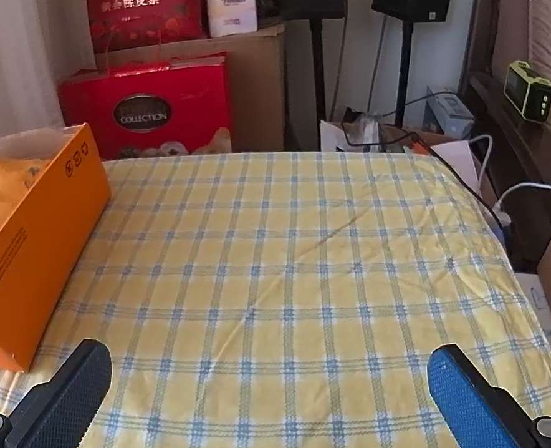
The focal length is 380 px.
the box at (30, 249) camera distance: 26 centimeters
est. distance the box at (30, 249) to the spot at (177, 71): 45 centimeters
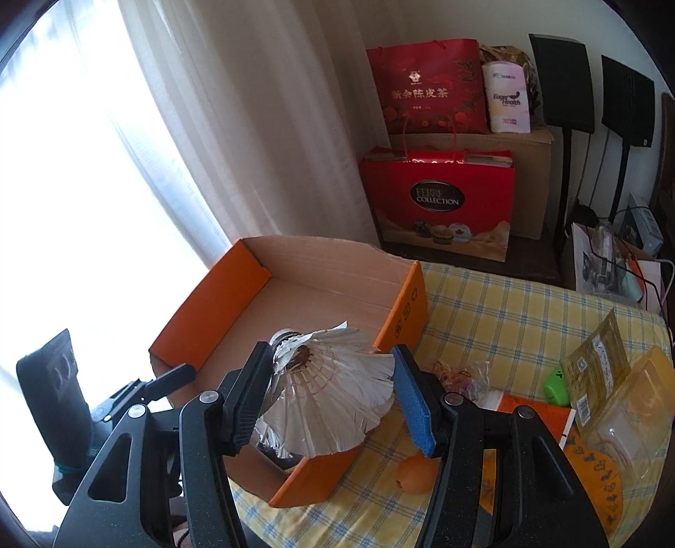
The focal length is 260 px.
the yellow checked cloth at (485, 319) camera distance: 26 centimeters
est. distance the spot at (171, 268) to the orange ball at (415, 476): 39 centimeters
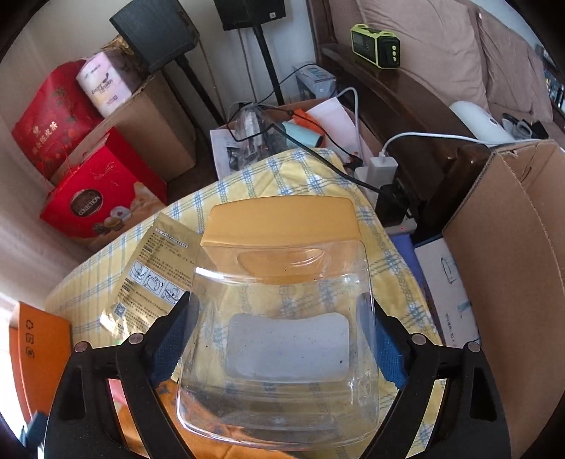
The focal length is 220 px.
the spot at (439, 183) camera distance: 25 centimeters
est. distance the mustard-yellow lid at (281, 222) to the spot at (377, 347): 8 centimeters
